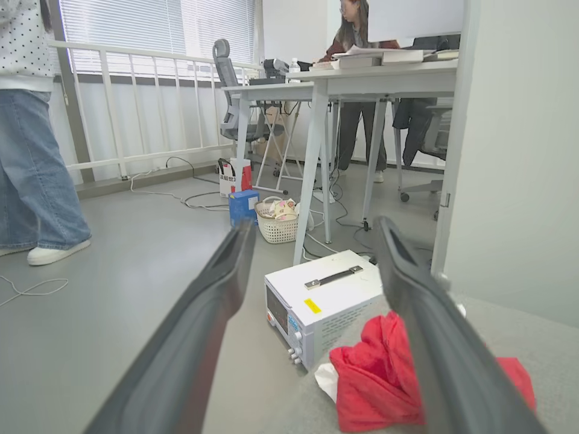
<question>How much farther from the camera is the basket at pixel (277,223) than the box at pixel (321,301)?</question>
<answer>The basket at pixel (277,223) is farther from the camera than the box at pixel (321,301) by 0.59 m.</answer>
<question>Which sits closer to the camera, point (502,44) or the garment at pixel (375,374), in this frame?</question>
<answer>Between point (502,44) and the garment at pixel (375,374), the one that comes first in depth is the garment at pixel (375,374).</answer>
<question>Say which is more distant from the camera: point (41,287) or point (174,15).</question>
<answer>Ranking point (41,287) and point (174,15) by depth, the farther comes out as point (174,15).</answer>
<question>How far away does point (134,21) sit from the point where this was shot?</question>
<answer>From where the picture was taken, point (134,21) is about 2.04 m away.</answer>
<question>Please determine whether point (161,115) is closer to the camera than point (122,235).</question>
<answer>No</answer>
